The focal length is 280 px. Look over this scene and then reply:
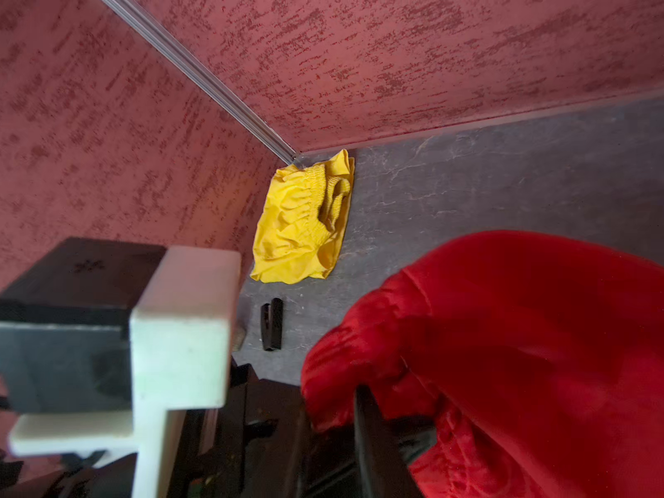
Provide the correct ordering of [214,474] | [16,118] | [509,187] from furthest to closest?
[16,118], [509,187], [214,474]

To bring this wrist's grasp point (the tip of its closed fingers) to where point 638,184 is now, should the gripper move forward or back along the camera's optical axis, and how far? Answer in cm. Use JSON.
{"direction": "forward", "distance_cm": 25.1}

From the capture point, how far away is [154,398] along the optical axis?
0.063 metres

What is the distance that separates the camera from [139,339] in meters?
0.056

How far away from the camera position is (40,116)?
50.2 centimetres

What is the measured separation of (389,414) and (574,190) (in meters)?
0.433

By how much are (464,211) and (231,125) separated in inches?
25.38

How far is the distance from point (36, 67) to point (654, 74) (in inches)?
38.30

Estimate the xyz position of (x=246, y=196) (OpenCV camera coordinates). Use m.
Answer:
(-0.257, -0.150, 0.832)

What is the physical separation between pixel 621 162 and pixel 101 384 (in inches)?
21.13

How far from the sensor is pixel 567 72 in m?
0.403

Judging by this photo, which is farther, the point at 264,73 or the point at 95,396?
the point at 264,73

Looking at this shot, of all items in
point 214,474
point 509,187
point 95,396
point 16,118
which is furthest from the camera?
point 16,118

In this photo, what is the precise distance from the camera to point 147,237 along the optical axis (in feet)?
2.148

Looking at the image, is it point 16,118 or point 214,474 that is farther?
point 16,118

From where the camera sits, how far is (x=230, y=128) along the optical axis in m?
0.773

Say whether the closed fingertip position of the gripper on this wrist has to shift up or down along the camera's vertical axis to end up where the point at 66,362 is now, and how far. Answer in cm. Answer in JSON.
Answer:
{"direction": "up", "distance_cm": 2.7}

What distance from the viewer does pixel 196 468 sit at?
4.01 inches

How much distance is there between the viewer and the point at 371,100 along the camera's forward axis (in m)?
0.585

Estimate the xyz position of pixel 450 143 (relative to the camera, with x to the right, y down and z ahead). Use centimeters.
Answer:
(22.5, -18.9, 53.5)

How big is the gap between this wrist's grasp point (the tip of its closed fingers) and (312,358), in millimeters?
14

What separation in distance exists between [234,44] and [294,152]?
357 millimetres

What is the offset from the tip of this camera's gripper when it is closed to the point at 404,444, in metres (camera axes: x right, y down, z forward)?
(0.031, 0.023, 0.017)

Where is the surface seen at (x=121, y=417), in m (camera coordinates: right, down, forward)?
(-0.050, 0.037, 0.066)

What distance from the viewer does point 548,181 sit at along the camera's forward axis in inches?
16.05

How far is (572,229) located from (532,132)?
169 millimetres

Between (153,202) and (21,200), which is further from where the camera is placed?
(153,202)
